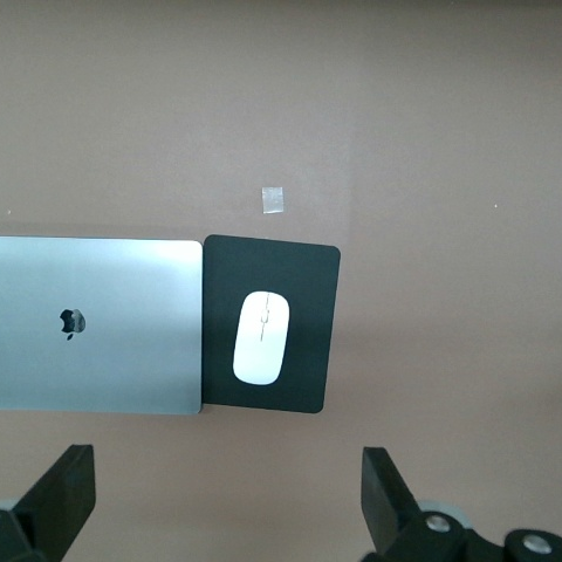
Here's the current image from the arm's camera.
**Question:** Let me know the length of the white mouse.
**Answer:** 109 millimetres.

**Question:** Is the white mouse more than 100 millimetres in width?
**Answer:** No.

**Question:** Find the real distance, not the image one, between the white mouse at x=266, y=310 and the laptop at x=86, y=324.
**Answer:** 213 millimetres.

